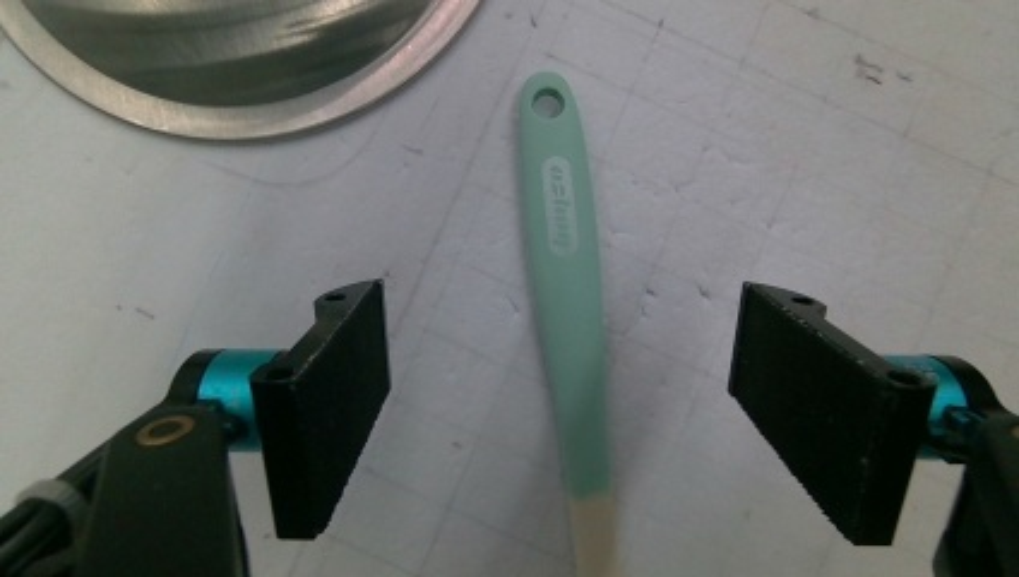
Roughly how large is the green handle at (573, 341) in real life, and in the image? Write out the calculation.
Physical size: about 10.9 cm
Opposite edges: (543, 72), (590, 493)
Apparent size = sqrt((590 - 543)^2 + (493 - 72)^2) = 424 px
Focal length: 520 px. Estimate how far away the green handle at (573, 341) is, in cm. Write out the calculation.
Depth = focal length * physical size / apparent size = 520 * 10.9 / 424 = 13.4 cm
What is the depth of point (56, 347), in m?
0.136
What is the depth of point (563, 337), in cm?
13.2
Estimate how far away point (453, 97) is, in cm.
13.6
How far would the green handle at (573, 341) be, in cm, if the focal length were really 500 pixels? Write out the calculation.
Depth = focal length * physical size / apparent size = 500 * 10.9 / 424 = 12.9 cm
